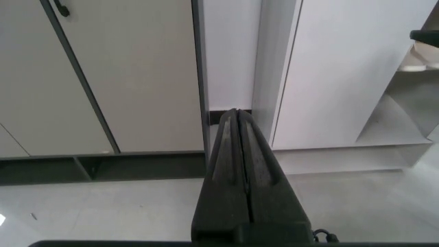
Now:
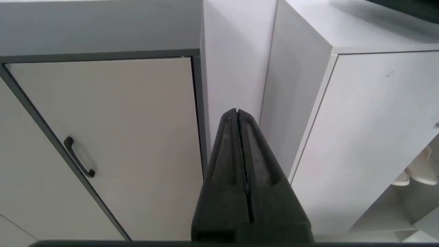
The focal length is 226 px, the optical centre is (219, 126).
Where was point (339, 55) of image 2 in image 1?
out of view
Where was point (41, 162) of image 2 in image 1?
out of view
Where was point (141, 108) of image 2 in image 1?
out of view
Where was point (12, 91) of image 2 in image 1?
out of view
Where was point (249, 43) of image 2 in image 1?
out of view
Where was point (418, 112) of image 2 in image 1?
out of view
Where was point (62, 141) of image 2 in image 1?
out of view
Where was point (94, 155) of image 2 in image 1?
out of view
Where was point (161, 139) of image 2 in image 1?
out of view
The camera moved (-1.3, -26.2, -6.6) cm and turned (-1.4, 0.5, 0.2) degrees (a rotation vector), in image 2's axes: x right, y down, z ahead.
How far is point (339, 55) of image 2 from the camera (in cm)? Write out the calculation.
Same point in image 1: out of view, so can't triangulate
Depth ≈ 24.2 cm
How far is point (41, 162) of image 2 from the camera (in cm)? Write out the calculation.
Same point in image 1: out of view, so can't triangulate
Depth ≈ 33.5 cm
